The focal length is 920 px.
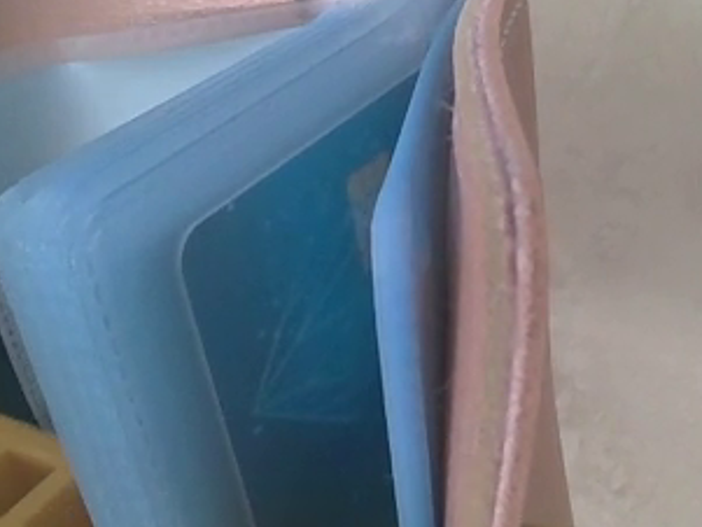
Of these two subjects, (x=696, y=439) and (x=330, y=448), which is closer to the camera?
(x=330, y=448)

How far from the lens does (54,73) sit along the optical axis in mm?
108

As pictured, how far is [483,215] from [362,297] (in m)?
0.027

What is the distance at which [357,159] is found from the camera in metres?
0.090

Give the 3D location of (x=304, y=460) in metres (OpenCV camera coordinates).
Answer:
(-0.004, 0.019, 0.088)

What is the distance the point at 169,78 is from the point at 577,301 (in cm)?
31.2

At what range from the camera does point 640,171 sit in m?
0.391

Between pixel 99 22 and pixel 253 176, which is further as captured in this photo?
pixel 99 22

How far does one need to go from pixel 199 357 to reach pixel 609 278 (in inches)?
12.96

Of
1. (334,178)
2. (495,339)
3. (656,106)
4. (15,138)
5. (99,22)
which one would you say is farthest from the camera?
(656,106)

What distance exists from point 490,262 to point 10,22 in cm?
9.7

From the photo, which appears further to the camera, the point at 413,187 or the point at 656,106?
the point at 656,106

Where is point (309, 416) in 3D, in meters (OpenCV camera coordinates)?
(-0.004, 0.014, 0.088)

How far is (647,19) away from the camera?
41.8 cm

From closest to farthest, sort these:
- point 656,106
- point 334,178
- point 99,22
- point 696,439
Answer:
point 334,178 → point 99,22 → point 696,439 → point 656,106

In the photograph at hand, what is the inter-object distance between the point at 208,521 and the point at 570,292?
33.2cm

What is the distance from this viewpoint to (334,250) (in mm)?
89

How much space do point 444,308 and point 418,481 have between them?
0.013 m

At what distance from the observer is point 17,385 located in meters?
0.174

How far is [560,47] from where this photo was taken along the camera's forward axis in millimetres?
451

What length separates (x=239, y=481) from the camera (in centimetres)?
8.3

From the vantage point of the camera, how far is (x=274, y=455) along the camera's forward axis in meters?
0.086

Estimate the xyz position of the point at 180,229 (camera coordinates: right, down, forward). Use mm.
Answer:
(-14, -3, 77)
